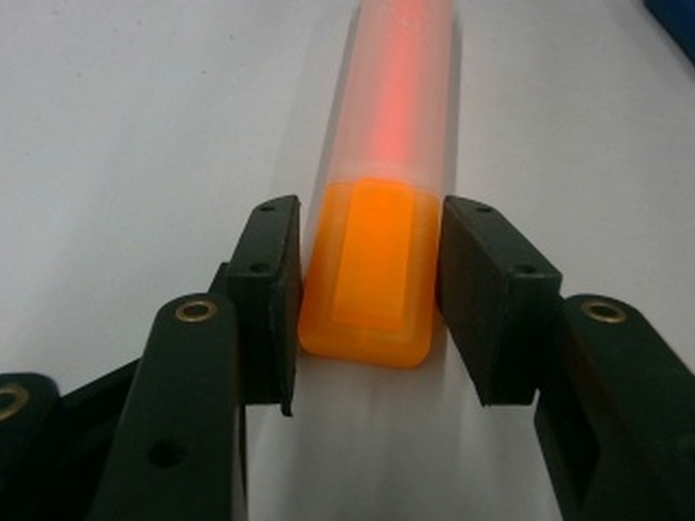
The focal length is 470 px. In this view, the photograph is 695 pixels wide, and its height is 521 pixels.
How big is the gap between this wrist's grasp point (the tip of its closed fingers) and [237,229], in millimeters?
37

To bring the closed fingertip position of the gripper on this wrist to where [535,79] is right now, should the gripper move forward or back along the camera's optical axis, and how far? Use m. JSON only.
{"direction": "forward", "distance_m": 0.025}

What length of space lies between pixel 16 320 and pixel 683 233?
15.7 centimetres

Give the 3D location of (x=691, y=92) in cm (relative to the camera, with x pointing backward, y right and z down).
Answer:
(-13.6, 9.8, -4.8)

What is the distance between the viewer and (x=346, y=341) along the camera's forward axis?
0.081 m

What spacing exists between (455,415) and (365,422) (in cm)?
1.8

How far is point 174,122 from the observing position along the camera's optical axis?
129mm

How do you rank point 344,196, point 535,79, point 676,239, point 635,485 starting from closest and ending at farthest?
point 635,485
point 344,196
point 676,239
point 535,79

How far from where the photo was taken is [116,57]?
0.460 ft

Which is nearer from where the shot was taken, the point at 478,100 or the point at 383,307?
the point at 383,307

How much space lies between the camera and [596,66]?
14.0cm

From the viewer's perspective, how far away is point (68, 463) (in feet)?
0.169

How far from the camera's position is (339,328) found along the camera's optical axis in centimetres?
8.1

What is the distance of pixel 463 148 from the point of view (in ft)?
0.412

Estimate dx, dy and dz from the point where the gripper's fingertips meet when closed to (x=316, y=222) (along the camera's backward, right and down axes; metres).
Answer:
(-0.003, -0.015, -0.016)

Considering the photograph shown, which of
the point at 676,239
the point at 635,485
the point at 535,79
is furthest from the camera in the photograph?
the point at 535,79

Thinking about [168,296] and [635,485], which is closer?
[635,485]

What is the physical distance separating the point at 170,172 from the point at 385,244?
0.218ft

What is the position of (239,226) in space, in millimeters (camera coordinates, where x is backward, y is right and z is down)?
(-114, -26, -8)

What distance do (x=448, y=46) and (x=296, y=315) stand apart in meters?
0.096

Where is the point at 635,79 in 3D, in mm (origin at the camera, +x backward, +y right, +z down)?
(-138, 84, -53)

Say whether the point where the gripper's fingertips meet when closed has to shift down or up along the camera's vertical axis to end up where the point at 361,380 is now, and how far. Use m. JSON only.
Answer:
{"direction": "down", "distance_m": 0.019}

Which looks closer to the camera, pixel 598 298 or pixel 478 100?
pixel 598 298

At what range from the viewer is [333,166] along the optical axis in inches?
4.04

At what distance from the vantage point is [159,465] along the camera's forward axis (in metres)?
0.043

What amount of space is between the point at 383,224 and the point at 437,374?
34mm
